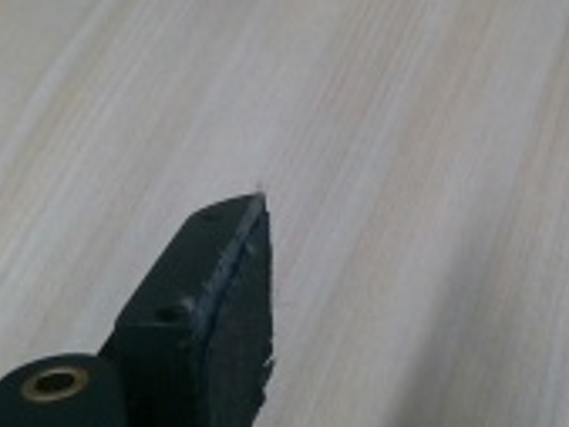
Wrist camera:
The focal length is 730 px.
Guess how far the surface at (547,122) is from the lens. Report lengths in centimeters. I'd say 17.9 cm.
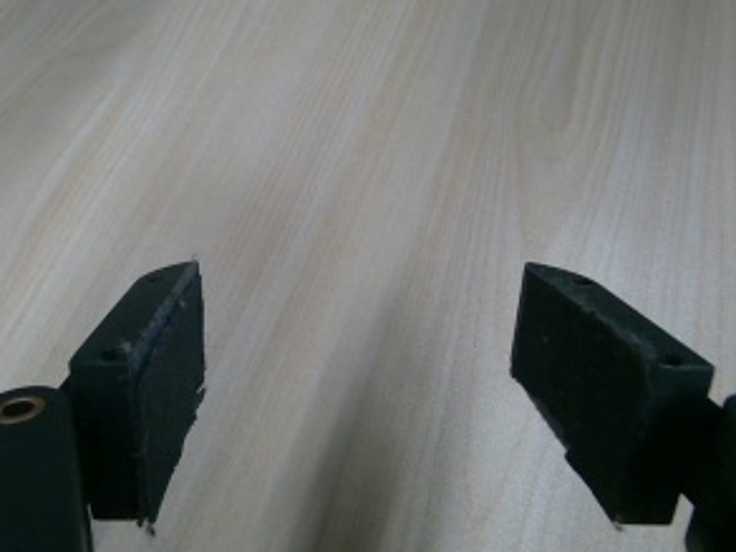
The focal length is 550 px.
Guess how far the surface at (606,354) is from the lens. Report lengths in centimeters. I'd say 8.1 cm.
